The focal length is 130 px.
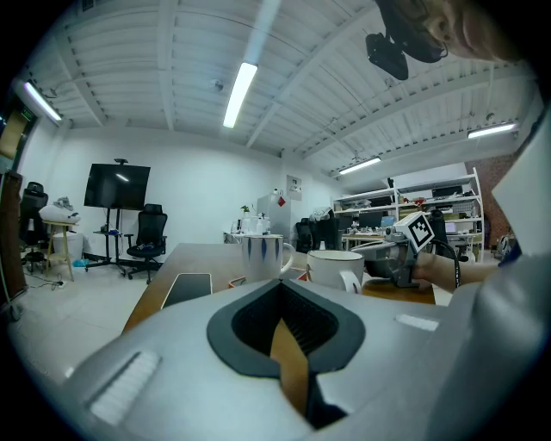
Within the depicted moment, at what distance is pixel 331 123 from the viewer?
2.149 m

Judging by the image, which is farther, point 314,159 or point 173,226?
point 314,159

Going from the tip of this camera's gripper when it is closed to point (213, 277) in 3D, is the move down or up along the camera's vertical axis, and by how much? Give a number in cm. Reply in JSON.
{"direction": "down", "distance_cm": 10.3}

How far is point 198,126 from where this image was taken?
2.209 m

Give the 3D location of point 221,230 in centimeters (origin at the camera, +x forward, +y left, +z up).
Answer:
(248.7, 112.4, -25.1)

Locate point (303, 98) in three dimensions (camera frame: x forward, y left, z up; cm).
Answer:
(166.8, -42.4, 196.4)

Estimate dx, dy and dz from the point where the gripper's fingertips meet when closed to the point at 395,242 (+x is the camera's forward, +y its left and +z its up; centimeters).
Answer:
(11.3, -24.9, 0.0)

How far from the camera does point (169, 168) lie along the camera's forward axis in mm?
1986

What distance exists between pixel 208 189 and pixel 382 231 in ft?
11.803

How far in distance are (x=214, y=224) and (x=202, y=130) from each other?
6.893 ft

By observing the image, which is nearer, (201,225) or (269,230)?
(269,230)

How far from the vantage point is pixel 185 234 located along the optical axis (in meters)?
2.131

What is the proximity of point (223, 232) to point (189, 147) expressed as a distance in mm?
1916

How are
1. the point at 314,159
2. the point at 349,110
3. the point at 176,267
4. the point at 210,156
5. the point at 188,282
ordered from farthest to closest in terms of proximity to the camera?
the point at 314,159, the point at 210,156, the point at 349,110, the point at 176,267, the point at 188,282

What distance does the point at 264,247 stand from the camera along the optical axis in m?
0.220

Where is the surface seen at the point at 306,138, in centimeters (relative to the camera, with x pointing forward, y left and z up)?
(276.6, -69.5, 189.4)

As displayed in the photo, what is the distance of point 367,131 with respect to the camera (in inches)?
85.05

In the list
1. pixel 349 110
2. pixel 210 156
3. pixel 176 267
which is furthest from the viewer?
pixel 210 156

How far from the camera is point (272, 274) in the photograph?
0.222 metres

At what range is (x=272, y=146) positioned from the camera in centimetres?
319.5

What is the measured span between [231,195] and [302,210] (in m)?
1.852

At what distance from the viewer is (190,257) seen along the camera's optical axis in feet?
1.497

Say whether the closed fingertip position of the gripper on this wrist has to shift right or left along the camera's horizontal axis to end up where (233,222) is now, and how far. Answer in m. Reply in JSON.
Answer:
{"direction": "left", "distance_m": 0.714}

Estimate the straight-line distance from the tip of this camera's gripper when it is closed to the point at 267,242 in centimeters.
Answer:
11.5

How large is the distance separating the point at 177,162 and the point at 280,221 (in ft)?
7.755

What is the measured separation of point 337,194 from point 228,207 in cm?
364.8

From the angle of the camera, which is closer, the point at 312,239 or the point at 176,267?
the point at 176,267
